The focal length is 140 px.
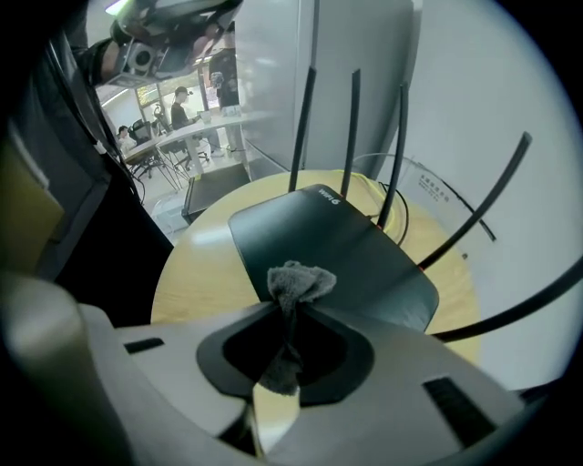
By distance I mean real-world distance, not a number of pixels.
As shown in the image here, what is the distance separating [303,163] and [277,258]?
1.262 feet

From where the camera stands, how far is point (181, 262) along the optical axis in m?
0.18

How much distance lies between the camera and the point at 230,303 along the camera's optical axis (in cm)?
15.2

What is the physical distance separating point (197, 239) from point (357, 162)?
2.244 feet

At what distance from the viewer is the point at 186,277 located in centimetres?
16.7

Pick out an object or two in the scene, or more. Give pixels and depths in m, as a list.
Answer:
- small grey cloth (299, 280): 0.102 m

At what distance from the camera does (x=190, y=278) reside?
0.548 ft

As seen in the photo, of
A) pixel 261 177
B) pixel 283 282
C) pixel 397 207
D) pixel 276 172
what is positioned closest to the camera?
pixel 283 282

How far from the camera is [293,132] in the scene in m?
0.32

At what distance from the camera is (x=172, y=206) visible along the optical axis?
3.162 feet

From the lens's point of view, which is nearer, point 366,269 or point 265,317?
point 265,317

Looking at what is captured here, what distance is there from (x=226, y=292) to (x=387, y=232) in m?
0.29

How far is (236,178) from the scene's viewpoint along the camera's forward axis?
0.77m

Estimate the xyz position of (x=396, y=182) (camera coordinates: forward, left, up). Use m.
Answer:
(0.145, -0.135, 0.063)

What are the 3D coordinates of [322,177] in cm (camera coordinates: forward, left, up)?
(33.8, -8.2, 14.0)

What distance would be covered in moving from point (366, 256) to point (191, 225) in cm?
29.0

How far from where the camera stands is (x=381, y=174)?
0.44 meters

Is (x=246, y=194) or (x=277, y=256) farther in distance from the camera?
(x=246, y=194)
